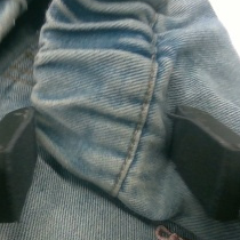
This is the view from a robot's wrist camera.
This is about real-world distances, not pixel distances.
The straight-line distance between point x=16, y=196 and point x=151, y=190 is 2.0 in.
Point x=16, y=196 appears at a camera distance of 2.9 in.
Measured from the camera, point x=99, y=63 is 3.9 in away.
